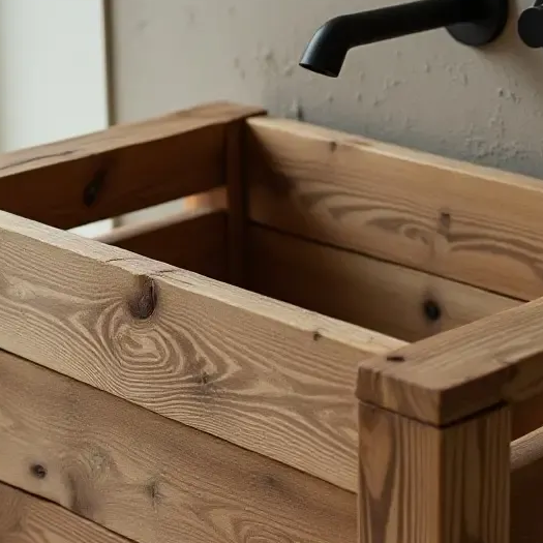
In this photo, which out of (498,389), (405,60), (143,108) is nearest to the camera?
(498,389)

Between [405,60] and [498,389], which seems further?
[405,60]

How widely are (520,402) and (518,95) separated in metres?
0.45

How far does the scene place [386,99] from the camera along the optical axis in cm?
142

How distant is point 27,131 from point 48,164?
1.43 feet

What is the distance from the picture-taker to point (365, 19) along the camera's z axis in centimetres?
114

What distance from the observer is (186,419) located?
1.07 meters

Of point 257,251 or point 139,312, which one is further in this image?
point 257,251

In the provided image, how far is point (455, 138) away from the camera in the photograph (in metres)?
1.37

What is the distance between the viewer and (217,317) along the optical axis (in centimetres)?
102

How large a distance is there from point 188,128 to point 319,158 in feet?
0.40

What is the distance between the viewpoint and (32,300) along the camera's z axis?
1.17m

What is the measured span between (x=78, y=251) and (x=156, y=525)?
21cm

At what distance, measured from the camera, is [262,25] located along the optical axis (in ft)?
4.94

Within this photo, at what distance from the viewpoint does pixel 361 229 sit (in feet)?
4.53

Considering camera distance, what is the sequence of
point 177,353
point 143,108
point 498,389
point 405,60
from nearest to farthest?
point 498,389 < point 177,353 < point 405,60 < point 143,108

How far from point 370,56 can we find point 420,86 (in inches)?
2.5

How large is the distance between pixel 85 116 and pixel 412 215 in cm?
50

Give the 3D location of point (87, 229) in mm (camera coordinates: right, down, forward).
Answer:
(-207, -47, 1769)

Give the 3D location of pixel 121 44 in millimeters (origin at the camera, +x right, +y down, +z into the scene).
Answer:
(-155, -235, 1642)

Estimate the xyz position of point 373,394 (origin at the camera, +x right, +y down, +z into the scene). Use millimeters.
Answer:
(58, 69, 876)

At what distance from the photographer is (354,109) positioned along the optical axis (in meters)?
1.45
